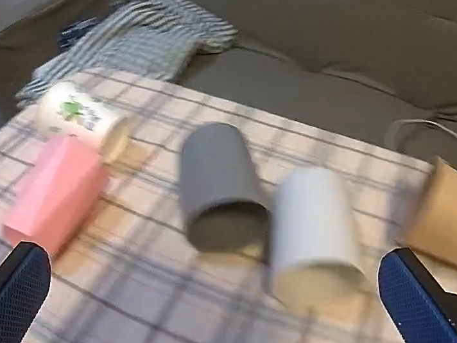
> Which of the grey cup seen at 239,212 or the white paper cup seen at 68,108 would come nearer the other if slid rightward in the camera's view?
the white paper cup
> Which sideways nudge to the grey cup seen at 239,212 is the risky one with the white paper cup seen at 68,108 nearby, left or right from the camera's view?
left
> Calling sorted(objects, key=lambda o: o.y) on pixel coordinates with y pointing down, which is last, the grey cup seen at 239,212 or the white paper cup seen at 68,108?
the grey cup
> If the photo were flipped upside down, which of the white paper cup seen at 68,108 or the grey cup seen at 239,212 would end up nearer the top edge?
the grey cup
